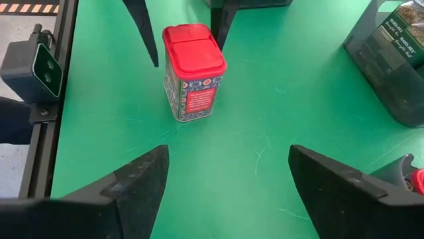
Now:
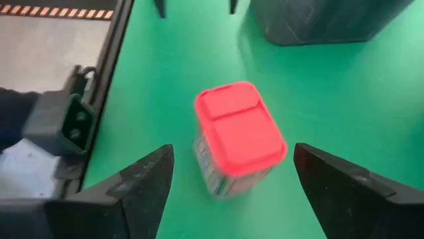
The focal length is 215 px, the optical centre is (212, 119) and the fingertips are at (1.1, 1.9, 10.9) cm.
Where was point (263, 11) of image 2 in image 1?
out of view
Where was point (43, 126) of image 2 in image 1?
[16, 68]
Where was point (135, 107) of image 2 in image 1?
[98, 63]
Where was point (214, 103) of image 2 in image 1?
[174, 33]
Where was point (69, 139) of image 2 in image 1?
[43, 81]
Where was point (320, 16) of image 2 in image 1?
out of view
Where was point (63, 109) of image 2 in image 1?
[32, 54]
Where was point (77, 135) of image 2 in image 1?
[48, 80]
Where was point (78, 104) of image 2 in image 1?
[45, 53]
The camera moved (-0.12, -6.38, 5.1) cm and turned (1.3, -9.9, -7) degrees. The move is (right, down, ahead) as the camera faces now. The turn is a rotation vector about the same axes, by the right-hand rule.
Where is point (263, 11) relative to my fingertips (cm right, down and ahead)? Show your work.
In image 1: out of view, so can't triangulate
Depth by eye ≈ 30.3 cm
Right of the camera = (x - centre x) · depth / focal length = (263 - 212) · 30.3 / 215 = 7.2 cm
Down from the camera = (y - centre y) · depth / focal length = (11 - 119) · 30.3 / 215 = -15.2 cm
From the fingertips = (right, down, depth) - fingertips = (7.2, -15.2, 30.3) - (1.1, 1.9, 10.9) = (6.1, -17.1, 19.4) cm
Is that point where the fingertips would close? no
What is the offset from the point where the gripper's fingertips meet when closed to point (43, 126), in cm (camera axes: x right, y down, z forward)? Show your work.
In image 1: (16, 68)
Lens distortion: small
Without the rotation = (16, 68) rotated by (-1.3, 9.9, 7) degrees = (82, 61)
Parallax in y = 61 - 126 = -65 px
Pixels from centre = 61 - 119 = -58 px
Depth = (focal length · move down - pixels from centre · move ahead) / parallax = (215 · (-6.38) - (-58) · 5.1) / (-65) = (-1371.7 - (-295.8)) / (-65) = -1075.9 / (-65) = 16.6 cm
Right of the camera ≈ -13.3 cm
Down from the camera ≈ 0.5 cm
From the fingertips = (right, down, depth) - fingertips = (-13.3, 0.5, 16.6) - (1.1, 1.9, 10.9) = (-14.4, -1.4, 5.7) cm
Is that point where the fingertips would close? no
